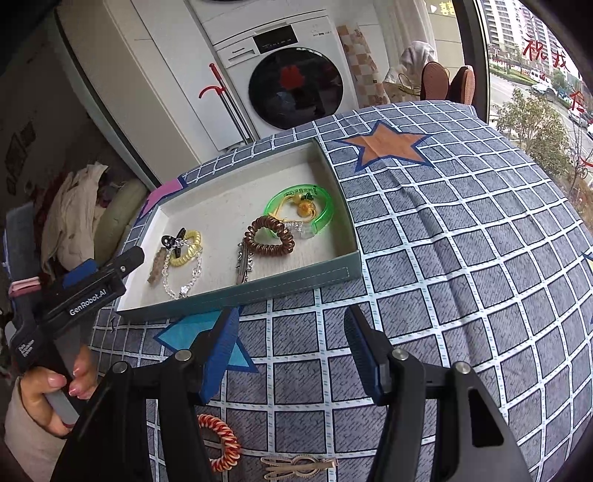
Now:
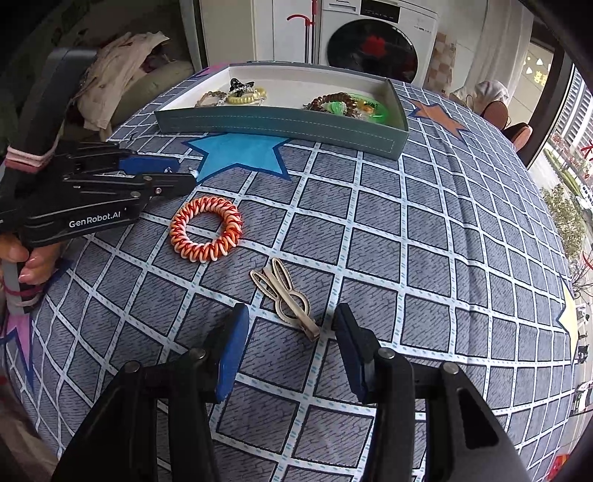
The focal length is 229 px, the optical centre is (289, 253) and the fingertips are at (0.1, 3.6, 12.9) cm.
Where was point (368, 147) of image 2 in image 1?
[322, 283]
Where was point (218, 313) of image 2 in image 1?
out of view
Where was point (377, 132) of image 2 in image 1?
[326, 269]
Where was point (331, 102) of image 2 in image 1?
[263, 227]
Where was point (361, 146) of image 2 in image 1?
[315, 285]
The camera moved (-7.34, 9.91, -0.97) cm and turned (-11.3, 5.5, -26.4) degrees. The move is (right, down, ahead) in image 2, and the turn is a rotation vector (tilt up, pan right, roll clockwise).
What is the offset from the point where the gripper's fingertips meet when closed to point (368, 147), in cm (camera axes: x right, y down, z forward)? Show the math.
In image 1: (322, 283)
Lens distortion: too large to triangulate
Depth by eye ≈ 19.9 cm
Right of the camera ≈ 7.8 cm
Down from the camera ≈ -10.4 cm
From the fingertips = (right, down, depth) - fingertips = (7.8, -10.4, 19.9) - (0.1, 3.6, 12.9) = (7.7, -14.0, 7.0) cm
Would closing now pinch that exact spot? no
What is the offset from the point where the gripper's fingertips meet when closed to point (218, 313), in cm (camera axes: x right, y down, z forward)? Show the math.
In image 1: out of view, so can't triangulate
Depth by eye ≈ 12.7 cm
Right of the camera ≈ -4.2 cm
Down from the camera ≈ 3.6 cm
From the fingertips = (right, down, depth) - fingertips = (-4.2, 3.6, 12.7) - (0.1, 3.6, 12.9) = (-4.3, 0.0, -0.2) cm
Would closing now pinch that exact spot? maybe
